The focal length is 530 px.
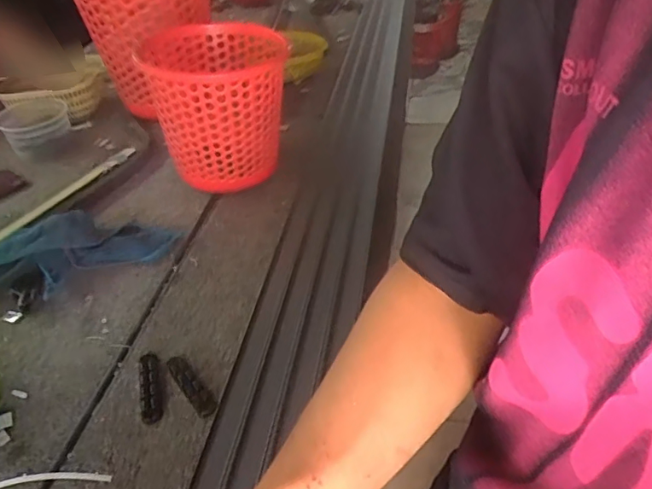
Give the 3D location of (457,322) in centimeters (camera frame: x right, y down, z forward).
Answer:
(8.6, 5.1, 34.9)

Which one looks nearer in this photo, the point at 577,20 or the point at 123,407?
the point at 577,20

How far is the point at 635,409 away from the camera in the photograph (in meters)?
0.234

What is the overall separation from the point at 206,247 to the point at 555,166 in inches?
19.38

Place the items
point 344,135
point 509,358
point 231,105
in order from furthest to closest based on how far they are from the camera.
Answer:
1. point 344,135
2. point 231,105
3. point 509,358

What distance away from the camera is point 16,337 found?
0.557 meters

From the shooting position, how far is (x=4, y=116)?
90.2 centimetres

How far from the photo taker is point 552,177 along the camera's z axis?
0.867ft

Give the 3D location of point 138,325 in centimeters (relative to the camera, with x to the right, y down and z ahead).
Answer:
(-20.3, 8.8, 57.6)

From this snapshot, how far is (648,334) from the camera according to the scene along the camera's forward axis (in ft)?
0.665

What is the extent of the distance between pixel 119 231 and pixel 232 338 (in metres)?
0.233

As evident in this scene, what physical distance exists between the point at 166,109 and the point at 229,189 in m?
0.142

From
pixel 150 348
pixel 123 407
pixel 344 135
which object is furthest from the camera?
pixel 344 135

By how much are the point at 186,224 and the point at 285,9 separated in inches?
40.16

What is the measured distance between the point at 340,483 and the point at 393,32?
1.312 metres

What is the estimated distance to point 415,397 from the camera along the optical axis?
0.340 metres

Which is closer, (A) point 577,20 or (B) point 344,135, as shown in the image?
(A) point 577,20

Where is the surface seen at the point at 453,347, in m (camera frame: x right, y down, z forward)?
(0.083, 0.067, 0.348)

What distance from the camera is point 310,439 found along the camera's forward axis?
0.330 metres

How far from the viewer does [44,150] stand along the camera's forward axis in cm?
85.8

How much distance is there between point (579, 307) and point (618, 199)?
50 millimetres

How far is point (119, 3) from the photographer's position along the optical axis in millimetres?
754

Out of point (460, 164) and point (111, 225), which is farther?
point (111, 225)
